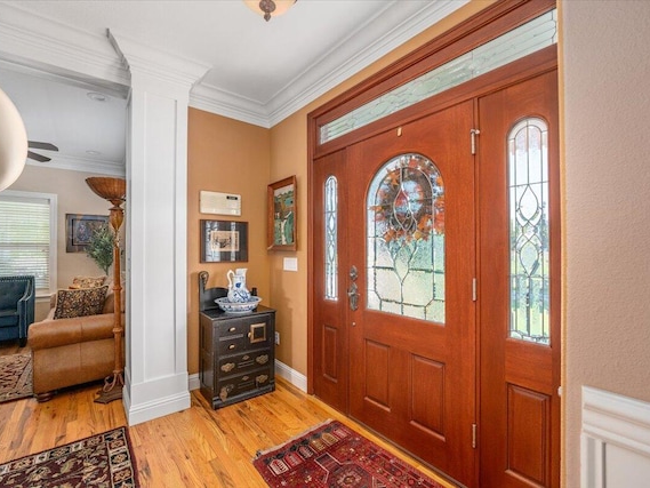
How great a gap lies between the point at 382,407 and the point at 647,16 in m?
2.17

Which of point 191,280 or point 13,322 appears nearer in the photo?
point 191,280

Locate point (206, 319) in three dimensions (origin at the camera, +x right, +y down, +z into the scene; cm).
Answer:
(-102, 64, 266)

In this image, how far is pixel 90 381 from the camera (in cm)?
281

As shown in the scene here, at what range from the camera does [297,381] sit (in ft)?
9.57

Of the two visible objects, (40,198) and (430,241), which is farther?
(40,198)

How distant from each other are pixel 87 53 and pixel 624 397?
10.9 ft

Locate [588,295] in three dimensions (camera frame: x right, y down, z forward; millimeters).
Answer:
(653, 128, 808)

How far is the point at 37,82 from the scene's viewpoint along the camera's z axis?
8.97 ft

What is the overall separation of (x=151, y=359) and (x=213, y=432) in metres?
0.75

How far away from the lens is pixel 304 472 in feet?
5.96

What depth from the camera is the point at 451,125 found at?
179cm

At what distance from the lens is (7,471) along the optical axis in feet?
5.75

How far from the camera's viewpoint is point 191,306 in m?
2.84

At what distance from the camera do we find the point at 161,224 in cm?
250

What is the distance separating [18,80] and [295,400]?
3.68 m

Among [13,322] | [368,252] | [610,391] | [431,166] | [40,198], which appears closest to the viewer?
[610,391]

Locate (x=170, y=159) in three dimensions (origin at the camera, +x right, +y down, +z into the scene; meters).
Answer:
(-1.26, -0.69, 2.54)

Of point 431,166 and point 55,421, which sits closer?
point 431,166

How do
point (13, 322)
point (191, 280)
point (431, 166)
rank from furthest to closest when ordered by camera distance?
1. point (13, 322)
2. point (191, 280)
3. point (431, 166)

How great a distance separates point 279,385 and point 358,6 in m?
3.03

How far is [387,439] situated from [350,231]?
4.71 ft

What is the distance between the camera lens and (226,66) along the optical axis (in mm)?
2609
